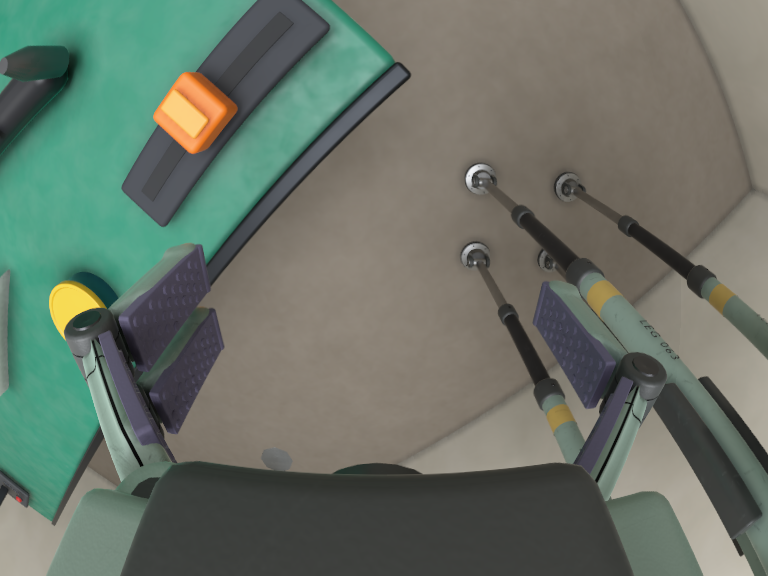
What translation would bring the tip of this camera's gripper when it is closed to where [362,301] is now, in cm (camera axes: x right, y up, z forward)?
(-6.9, -4.1, 114.1)

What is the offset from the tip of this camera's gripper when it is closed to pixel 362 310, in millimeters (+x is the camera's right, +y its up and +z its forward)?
(-70, -72, 1158)

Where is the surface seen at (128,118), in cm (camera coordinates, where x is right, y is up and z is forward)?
(-26.5, 17.6, 30.3)

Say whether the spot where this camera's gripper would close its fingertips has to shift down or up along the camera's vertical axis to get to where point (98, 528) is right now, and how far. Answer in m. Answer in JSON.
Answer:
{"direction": "down", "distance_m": 0.025}

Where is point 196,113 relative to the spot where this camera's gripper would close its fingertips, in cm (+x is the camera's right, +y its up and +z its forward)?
(-14.5, 14.2, 11.9)

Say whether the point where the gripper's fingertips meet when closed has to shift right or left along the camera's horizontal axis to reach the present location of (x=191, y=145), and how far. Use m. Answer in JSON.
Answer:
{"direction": "left", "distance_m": 0.156}

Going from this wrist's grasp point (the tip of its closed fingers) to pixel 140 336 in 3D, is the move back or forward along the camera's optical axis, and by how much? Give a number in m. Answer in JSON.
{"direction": "back", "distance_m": 0.049}

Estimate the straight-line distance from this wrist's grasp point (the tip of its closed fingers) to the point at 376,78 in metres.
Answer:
0.26

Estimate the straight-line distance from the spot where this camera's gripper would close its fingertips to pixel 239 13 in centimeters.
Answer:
31.5

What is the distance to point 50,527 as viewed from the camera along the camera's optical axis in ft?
4.54

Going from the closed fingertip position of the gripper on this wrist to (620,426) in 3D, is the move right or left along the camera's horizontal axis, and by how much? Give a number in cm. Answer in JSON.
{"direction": "right", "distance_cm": 5.5}

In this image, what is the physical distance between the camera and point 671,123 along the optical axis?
0.96 meters

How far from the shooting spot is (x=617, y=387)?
8.0 centimetres

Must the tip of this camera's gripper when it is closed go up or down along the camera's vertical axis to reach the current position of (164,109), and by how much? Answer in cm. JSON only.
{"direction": "up", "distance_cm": 14.9}

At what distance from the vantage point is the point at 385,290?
1.25 m

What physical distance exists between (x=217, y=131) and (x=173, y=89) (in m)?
0.06

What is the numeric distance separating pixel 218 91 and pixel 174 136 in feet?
0.17

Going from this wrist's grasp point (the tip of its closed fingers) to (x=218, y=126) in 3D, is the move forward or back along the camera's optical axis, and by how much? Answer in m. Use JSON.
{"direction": "forward", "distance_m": 0.139}

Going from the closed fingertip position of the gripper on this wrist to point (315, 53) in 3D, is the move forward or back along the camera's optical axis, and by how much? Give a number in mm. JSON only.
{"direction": "forward", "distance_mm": 157}

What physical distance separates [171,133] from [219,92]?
0.173ft
